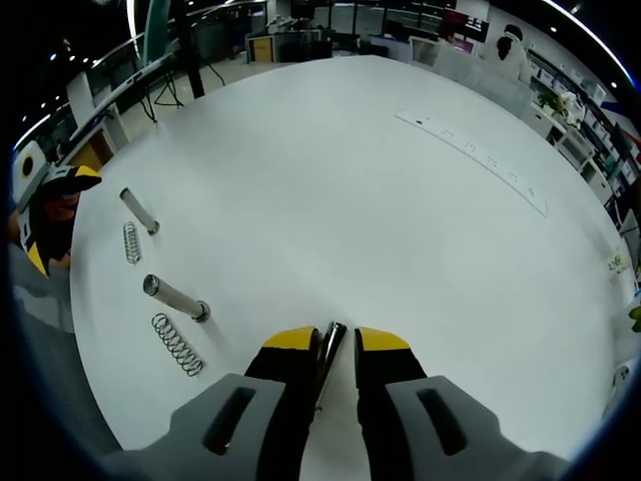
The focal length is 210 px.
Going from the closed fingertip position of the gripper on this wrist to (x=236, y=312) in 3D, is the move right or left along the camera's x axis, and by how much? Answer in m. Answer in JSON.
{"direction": "left", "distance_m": 0.067}

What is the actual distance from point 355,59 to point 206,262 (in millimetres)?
841

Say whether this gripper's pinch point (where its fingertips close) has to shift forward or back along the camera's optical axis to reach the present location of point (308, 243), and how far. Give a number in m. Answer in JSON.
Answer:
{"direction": "forward", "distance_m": 0.036}

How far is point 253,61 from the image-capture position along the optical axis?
3.996 meters

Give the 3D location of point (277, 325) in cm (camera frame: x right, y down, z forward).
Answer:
(-3.3, 5.7, 12.7)

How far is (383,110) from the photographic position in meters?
0.303

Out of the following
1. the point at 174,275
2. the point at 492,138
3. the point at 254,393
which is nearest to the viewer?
the point at 254,393

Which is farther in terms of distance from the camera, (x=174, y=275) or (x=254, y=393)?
(x=174, y=275)

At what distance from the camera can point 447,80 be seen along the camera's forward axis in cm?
57.5

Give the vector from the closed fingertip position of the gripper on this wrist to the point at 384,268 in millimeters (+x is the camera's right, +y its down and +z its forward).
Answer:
(36, -39, 25)

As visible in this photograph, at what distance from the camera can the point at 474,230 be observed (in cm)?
17.1

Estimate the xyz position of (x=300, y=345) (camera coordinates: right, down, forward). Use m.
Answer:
(-0.013, 0.050, 0.089)

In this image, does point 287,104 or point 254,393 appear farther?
point 287,104

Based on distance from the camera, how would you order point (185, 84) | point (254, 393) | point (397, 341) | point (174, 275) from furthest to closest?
point (185, 84)
point (174, 275)
point (397, 341)
point (254, 393)

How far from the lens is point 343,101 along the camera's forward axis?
12.52 inches

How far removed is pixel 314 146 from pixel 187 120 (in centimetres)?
30.8

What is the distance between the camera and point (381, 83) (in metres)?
0.405

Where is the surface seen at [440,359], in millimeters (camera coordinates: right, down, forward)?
(75, 83, 112)

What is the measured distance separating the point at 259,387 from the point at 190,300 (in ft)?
0.301

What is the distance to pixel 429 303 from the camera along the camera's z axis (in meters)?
0.135

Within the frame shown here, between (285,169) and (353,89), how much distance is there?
11.68 inches

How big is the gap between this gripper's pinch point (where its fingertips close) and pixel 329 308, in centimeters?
1.8

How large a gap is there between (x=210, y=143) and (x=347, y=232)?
0.237 m

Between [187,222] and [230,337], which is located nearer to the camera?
[230,337]

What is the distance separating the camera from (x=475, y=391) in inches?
3.69

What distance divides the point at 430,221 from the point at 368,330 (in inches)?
4.57

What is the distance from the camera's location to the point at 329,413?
3.74 inches
